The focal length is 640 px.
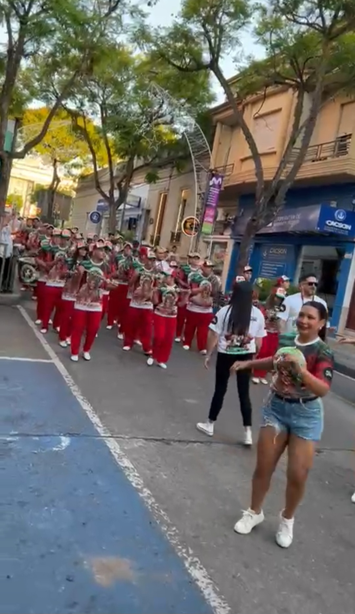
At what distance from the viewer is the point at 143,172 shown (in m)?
35.8

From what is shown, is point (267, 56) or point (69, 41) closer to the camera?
point (69, 41)

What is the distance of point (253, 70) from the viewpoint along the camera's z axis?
1798 cm

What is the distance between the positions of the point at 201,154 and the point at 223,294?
14648mm

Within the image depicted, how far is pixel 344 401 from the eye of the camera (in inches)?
391

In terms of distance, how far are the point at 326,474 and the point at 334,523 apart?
3.71ft

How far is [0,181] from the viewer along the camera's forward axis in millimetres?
15164

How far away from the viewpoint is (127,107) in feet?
78.7

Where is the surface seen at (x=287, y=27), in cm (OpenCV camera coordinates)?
(272, -694, 1598)

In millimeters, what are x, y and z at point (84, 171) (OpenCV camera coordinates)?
(-6260, -9129, 43469)

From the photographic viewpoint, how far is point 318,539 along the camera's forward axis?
4.38 m

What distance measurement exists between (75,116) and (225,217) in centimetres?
744

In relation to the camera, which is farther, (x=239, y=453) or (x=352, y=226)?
(x=352, y=226)

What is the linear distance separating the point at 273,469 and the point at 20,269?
1254 cm

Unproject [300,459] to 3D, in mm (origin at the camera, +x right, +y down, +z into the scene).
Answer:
(770, 954, 4035)

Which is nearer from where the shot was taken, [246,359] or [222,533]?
[222,533]

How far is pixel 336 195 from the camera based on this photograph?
65.6 feet

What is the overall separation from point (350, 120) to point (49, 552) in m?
18.7

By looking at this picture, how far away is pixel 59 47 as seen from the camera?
1414cm

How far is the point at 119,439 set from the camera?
5.80 metres

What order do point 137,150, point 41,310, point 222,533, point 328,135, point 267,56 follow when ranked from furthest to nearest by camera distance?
point 137,150
point 328,135
point 267,56
point 41,310
point 222,533

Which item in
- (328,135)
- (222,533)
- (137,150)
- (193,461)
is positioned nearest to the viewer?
(222,533)

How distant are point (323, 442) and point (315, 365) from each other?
3328 millimetres
